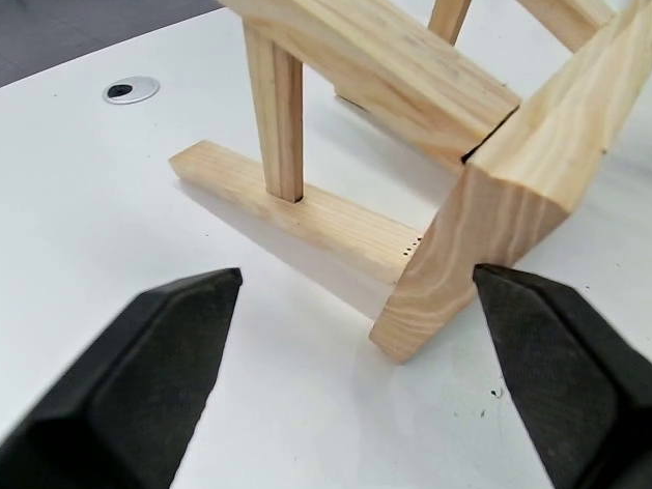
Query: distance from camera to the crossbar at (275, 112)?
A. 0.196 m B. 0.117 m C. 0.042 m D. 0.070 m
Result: A
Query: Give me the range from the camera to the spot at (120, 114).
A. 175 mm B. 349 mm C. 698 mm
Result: B
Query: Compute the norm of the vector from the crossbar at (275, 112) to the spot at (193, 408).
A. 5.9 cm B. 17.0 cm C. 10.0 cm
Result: B
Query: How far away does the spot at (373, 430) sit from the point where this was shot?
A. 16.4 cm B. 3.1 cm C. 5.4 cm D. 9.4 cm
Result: A
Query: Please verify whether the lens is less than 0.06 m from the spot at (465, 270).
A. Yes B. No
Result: B
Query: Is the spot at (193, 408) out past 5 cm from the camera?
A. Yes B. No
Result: A
